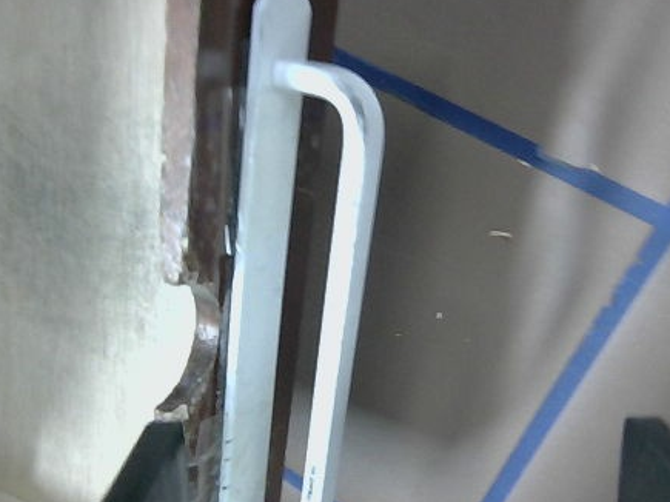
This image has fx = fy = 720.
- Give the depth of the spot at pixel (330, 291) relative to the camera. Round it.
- Approximately 21 cm.
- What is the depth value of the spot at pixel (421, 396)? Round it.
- Approximately 38 cm.
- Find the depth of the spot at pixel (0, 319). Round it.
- Approximately 33 cm.
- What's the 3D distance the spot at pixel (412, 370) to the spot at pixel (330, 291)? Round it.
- Approximately 18 cm.
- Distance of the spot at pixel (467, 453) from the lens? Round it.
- Approximately 37 cm.
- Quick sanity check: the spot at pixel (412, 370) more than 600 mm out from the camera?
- No.
